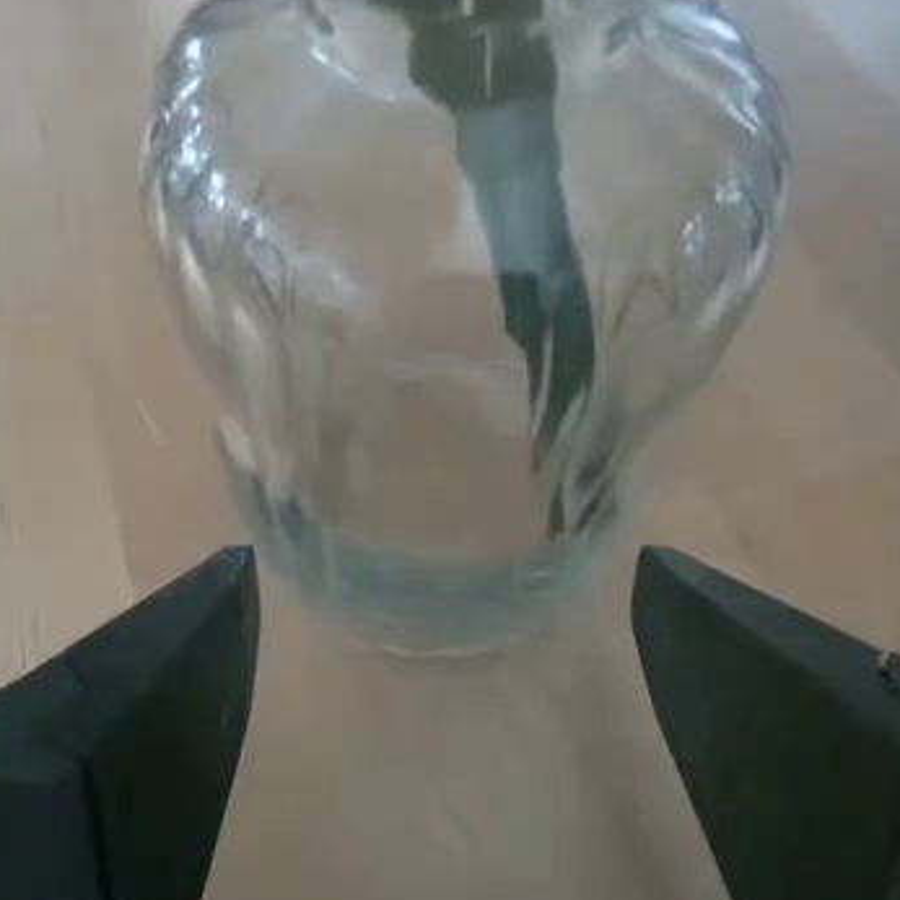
1. What lateral offset separates the vase located at column 468, row 164 from the gripper's fingertips (centimetres)?
0.6 right
2. How much does the wrist need to advance for the fingertips to be even with the vase located at column 468, row 164 (centimetres)?
7.1
3. Relative to the claw's center line in the wrist camera, how far up or down is the vase located at column 468, row 164 (centimetres)?
5.0 up
